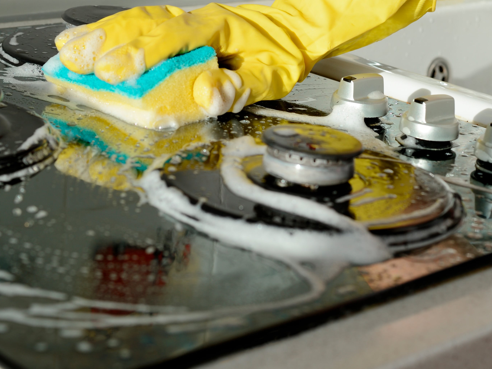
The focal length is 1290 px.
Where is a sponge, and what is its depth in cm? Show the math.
Pixel: (141, 93)
Edges: (50, 80), (217, 67)
Size in pixels = √((217 - 50)² + (80 - 67)²) = 168 px
True size ≈ 10.3 cm
Depth = focal length × true size / size in pixels = 1290 × 10.3 / 168 = 79.1 cm
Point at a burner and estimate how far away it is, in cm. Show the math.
Pixel: (356, 199)
Edges: (162, 176), (462, 212)
Size in pixels = √((462 - 162)² + (212 - 176)²) = 302 px
True size ≈ 15.5 cm
Depth = focal length × true size / size in pixels = 1290 × 15.5 / 302 = 66.2 cm
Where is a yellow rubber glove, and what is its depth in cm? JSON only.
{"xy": [276, 31], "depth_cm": 90.4}
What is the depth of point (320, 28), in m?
0.917
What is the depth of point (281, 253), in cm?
60.9
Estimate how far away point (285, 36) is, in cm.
89.9
